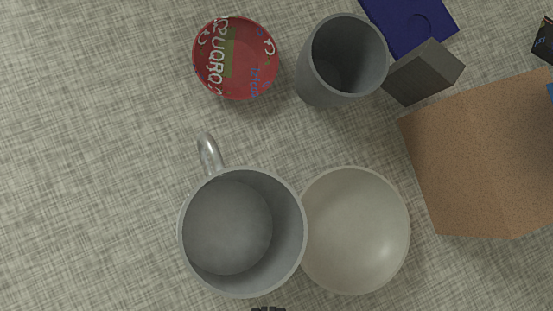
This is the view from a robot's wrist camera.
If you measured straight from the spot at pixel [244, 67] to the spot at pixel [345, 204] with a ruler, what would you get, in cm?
about 16 cm

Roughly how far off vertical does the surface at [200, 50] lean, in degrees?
about 41 degrees

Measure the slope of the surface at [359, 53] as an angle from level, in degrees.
about 83 degrees

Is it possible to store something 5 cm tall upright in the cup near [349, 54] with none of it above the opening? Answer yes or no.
yes

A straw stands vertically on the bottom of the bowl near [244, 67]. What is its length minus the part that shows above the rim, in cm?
about 2 cm

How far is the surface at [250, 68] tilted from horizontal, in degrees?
about 0 degrees

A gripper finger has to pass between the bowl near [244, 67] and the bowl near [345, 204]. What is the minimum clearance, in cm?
about 9 cm

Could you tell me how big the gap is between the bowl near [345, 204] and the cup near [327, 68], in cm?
about 5 cm

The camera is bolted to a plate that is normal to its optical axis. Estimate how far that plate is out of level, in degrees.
about 15 degrees

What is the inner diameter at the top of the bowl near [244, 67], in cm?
about 8 cm

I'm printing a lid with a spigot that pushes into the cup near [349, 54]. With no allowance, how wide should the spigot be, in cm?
about 7 cm

